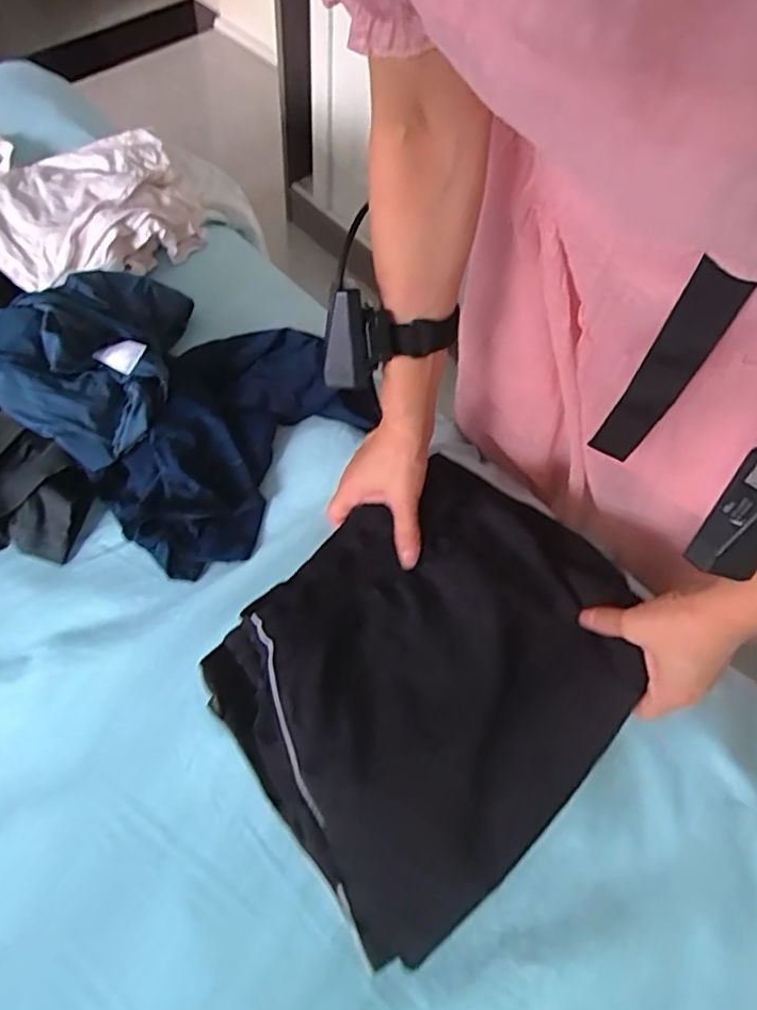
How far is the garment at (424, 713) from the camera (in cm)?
48.1
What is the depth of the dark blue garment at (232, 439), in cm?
59.1
